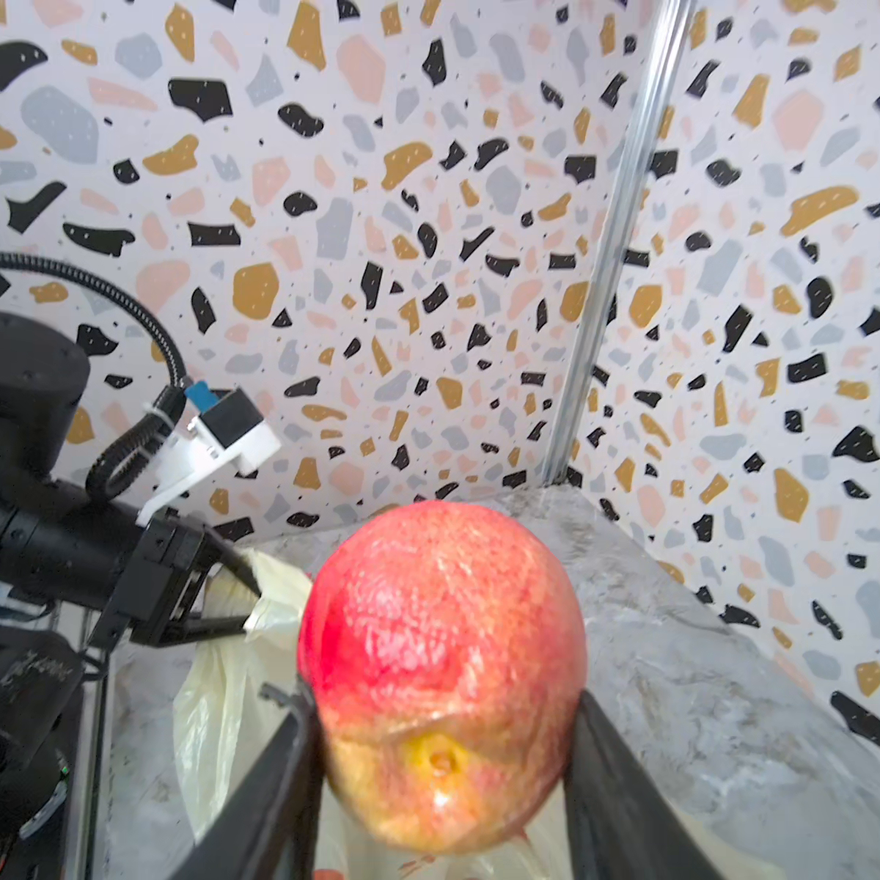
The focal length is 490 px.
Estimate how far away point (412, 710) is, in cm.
7.5
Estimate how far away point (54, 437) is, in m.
0.242
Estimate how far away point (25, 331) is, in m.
0.235
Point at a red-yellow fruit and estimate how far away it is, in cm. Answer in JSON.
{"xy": [444, 649], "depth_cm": 7.8}
